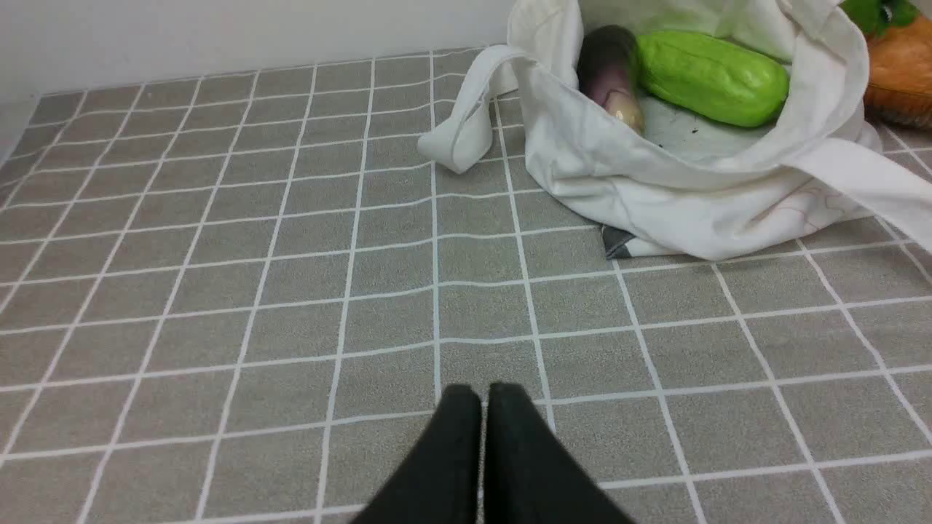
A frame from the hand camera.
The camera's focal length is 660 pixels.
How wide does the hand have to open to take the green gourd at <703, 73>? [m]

The green gourd at <703, 73>: about 0.046 meters.

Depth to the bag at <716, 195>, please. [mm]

It's roughly 328 millimeters from the lens.

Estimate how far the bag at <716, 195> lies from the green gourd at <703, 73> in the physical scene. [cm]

That's roughly 11.0 centimeters.

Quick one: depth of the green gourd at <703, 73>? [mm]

It's roughly 399 millimeters from the lens.

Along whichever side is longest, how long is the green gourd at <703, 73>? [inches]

I'd put the green gourd at <703, 73> at 3.9 inches.

